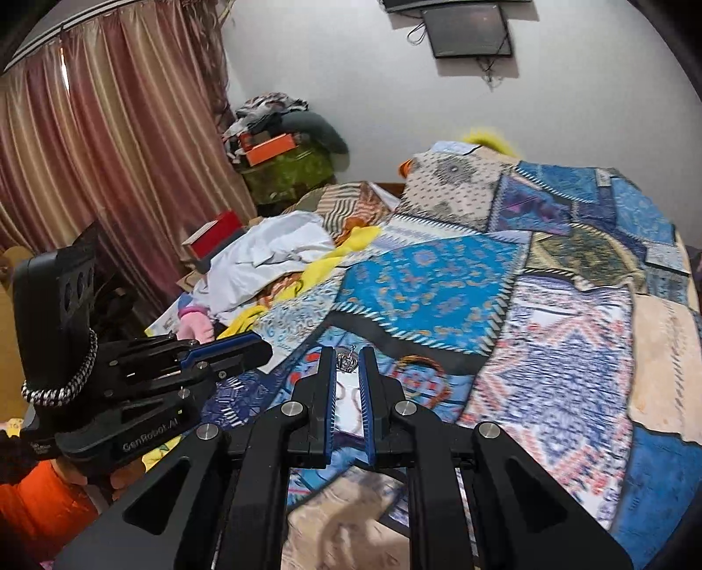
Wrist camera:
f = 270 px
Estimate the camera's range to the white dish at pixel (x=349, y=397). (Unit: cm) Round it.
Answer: 23
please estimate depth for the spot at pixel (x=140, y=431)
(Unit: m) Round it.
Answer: 0.08
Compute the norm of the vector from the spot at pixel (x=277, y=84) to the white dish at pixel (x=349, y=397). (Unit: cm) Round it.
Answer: 207
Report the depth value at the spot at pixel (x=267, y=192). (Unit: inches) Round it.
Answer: 64
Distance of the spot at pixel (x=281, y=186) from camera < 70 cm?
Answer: No.
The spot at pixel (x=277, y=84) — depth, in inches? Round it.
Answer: 59
